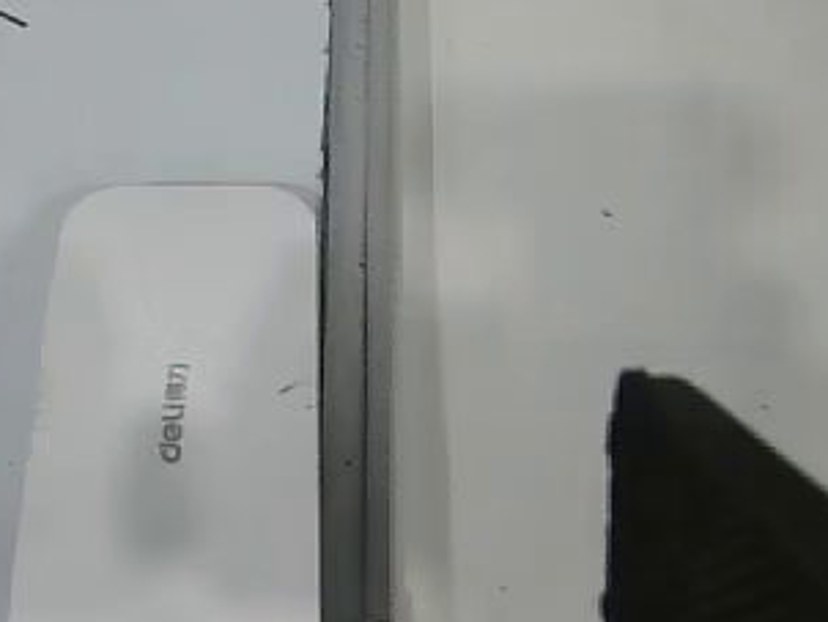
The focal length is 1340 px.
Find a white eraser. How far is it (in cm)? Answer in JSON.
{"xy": [168, 472], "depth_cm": 27.2}
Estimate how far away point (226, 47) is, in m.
0.378
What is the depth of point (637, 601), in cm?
11.2
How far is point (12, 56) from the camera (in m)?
0.378
